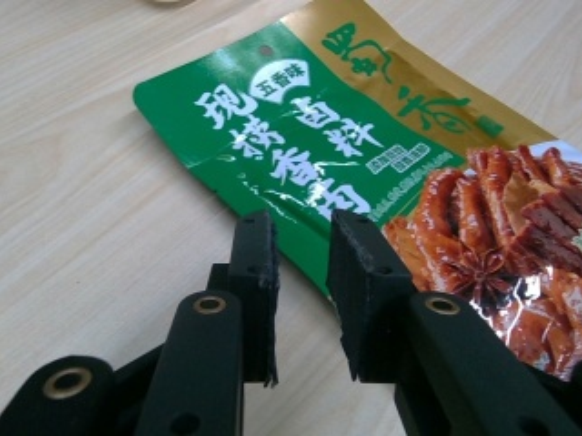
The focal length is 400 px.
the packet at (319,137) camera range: 19.6 cm
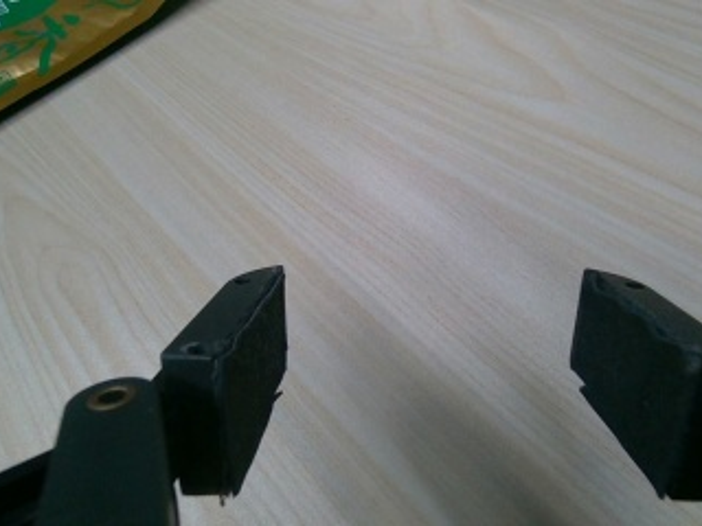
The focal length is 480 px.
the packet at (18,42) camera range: 24.8 cm
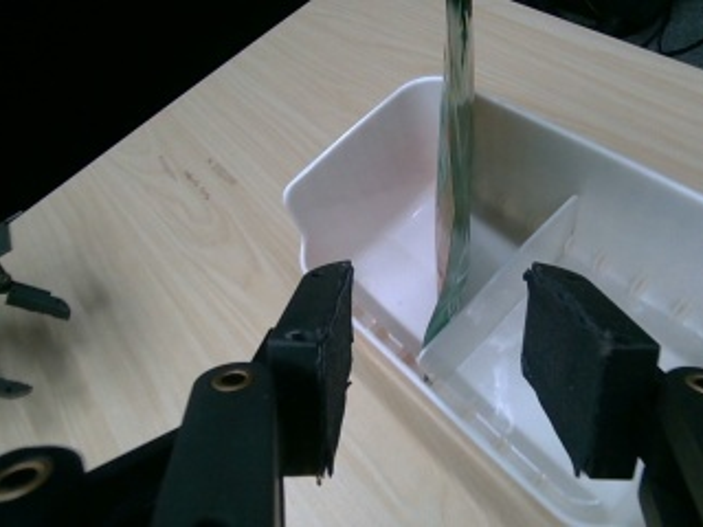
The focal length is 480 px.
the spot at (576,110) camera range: 35.6 cm
